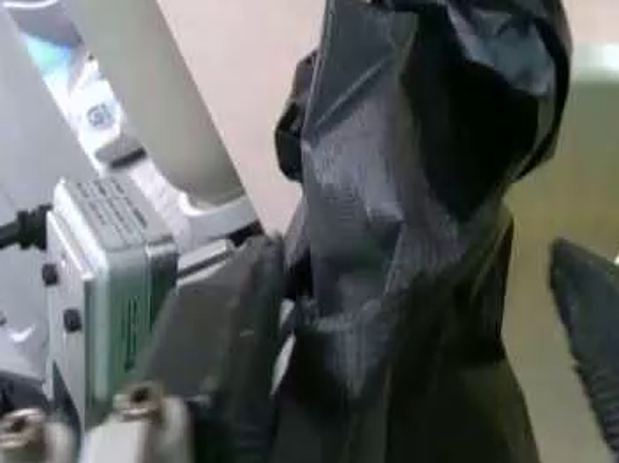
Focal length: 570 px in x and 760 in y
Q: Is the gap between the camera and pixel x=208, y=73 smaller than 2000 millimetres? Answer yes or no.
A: yes
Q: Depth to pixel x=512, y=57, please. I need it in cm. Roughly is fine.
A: 12 centimetres
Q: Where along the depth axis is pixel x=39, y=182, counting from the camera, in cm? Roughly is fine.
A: 91 centimetres
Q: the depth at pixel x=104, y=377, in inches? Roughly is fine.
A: 7 inches
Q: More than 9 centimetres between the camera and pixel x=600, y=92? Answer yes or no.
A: yes
